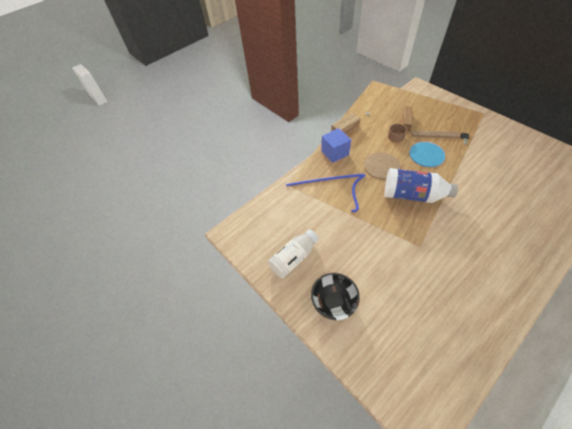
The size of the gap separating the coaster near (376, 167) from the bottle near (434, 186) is 0.6 inches.
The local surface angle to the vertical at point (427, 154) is 90°.
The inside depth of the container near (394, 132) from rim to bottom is 0.8 inches.
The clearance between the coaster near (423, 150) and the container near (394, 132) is 1.2 inches.
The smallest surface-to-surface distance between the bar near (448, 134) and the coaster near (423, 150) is 0.9 inches.
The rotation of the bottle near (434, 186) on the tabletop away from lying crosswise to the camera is 12°.
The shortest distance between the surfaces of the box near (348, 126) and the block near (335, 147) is 0.6 inches.
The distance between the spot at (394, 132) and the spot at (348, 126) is 4.9 inches.
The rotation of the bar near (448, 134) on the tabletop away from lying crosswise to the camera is 7°.
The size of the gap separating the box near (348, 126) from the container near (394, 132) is 3.2 inches.
